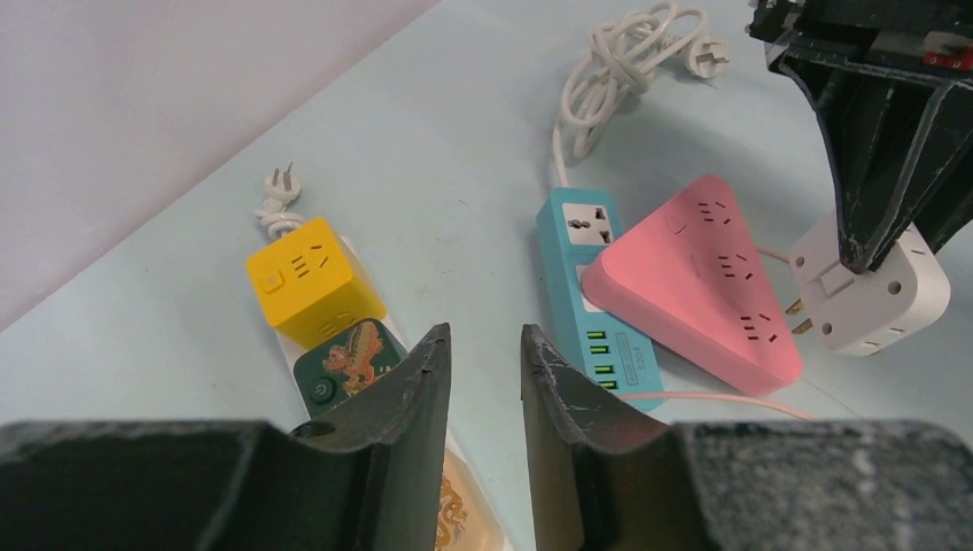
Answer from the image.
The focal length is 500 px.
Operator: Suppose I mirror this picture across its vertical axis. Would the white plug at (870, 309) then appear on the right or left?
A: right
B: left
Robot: B
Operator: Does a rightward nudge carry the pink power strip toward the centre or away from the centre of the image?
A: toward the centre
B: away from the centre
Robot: B
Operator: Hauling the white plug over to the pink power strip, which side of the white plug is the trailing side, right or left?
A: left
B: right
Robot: B
